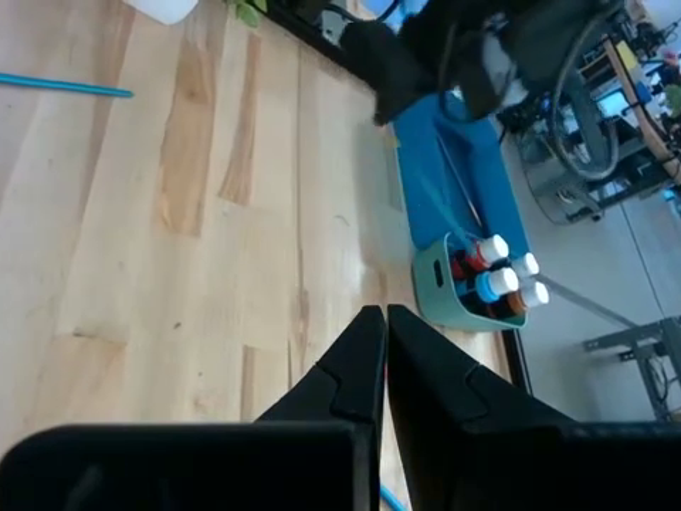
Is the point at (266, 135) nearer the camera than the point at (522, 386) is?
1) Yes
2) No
1)
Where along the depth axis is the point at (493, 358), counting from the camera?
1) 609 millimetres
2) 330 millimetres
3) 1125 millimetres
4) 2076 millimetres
1)
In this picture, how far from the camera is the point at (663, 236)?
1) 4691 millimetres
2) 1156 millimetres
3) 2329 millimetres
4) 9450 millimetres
1)
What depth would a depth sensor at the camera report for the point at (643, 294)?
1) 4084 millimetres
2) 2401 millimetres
1)
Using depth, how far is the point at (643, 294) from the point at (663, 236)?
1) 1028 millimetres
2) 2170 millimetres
1)
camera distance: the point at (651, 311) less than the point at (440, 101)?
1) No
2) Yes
1)
